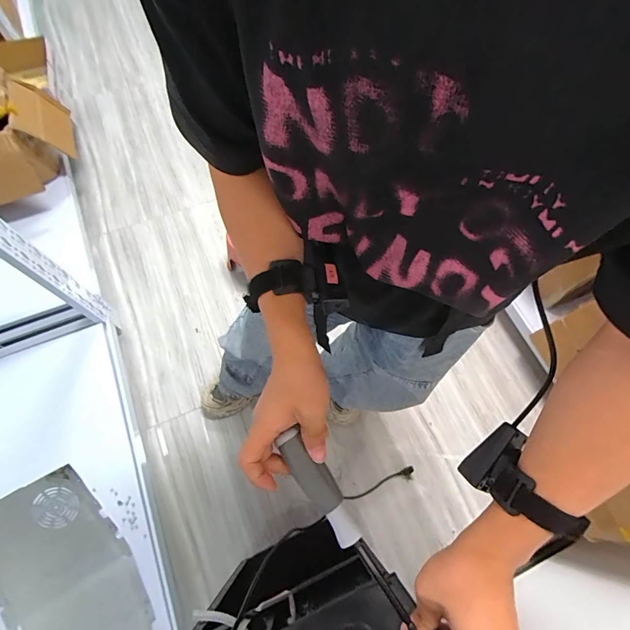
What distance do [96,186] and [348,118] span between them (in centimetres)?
160.6

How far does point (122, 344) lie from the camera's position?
123.8cm

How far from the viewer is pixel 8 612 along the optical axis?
2.912ft

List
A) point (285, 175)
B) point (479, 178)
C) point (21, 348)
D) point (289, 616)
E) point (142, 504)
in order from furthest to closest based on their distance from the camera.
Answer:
point (21, 348) → point (142, 504) → point (289, 616) → point (285, 175) → point (479, 178)

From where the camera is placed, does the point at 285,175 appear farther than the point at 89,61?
No

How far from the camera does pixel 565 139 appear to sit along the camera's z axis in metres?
0.196

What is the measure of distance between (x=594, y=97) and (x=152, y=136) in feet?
5.901

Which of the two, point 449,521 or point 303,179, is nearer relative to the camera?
point 303,179

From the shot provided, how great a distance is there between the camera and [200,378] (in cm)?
126.4

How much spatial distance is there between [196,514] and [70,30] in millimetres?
2397

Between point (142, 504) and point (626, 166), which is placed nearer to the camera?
point (626, 166)

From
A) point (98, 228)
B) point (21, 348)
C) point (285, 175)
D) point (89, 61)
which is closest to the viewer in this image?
point (285, 175)

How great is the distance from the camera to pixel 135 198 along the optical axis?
153.5 cm

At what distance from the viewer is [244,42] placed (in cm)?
21.8

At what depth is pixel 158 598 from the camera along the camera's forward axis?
916mm

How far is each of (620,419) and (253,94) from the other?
33.3cm

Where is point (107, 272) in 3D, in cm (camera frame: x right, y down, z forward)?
(-75.8, -15.3, 135.8)

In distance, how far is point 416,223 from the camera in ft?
1.071

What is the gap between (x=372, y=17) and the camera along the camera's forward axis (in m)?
0.190

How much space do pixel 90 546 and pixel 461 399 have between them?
1.160 metres

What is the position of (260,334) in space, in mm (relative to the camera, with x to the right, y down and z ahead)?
(-112, 41, 768)

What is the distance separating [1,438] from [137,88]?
1.575 m

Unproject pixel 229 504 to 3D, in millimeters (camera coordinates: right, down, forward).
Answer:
(-263, 583, 1147)
